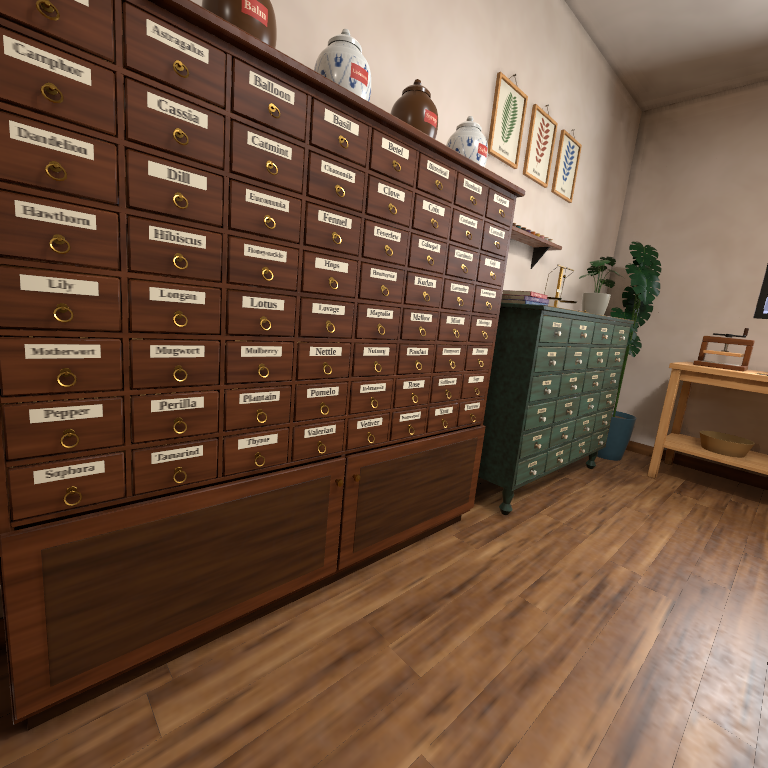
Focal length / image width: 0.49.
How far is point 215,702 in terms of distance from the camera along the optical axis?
3.127ft

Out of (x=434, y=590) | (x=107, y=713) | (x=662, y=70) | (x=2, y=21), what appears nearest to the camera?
(x=2, y=21)

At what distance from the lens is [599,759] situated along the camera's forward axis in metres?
0.911

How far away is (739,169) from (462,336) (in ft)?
9.127

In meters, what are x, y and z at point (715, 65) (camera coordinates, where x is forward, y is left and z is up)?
(2.546, -2.127, 2.043)

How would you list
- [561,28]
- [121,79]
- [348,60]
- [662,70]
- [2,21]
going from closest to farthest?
[2,21], [121,79], [348,60], [561,28], [662,70]

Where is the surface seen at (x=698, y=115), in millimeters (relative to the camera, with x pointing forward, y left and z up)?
(2899, -2297, 1961)

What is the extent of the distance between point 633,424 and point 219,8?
129.02 inches

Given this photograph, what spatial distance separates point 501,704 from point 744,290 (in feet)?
10.455

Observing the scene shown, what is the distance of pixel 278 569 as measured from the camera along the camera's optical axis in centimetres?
116.2

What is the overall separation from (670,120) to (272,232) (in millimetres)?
3593

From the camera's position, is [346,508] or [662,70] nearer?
[346,508]

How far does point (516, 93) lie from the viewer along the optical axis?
6.631 ft

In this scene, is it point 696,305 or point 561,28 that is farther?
point 696,305

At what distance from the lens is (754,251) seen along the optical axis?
8.933 feet

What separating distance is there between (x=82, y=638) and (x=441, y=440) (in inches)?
46.90

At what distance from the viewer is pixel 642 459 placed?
123.60 inches

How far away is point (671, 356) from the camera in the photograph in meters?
3.098

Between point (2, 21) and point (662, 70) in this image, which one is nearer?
point (2, 21)

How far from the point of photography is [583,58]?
7.891 feet

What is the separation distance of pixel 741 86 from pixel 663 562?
3.235m

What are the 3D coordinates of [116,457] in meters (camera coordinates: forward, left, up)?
(0.835, 0.563, -0.155)

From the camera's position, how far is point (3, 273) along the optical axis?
0.667 meters
